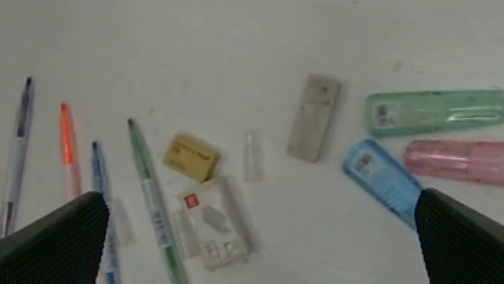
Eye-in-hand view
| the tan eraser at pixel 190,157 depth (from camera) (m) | 0.362 |
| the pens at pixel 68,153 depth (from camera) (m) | 0.394 |
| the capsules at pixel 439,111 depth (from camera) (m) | 0.325 |
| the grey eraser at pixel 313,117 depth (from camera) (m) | 0.345 |
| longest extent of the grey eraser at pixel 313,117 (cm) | 5.6 |
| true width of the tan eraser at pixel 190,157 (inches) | 1.4 |
